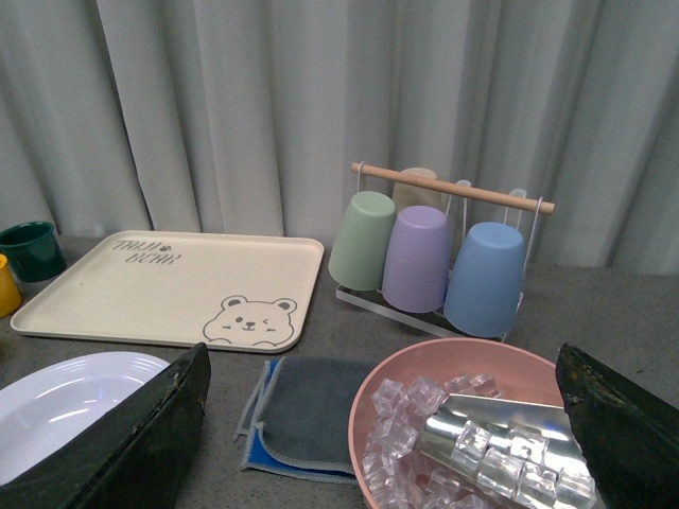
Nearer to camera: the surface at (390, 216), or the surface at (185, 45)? The surface at (390, 216)
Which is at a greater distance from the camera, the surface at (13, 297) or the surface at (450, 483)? The surface at (13, 297)
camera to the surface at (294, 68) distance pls 58.1 cm
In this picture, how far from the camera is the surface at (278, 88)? 60.4 cm
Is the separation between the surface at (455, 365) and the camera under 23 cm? No
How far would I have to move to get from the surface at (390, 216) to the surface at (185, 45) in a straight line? 38.8 cm
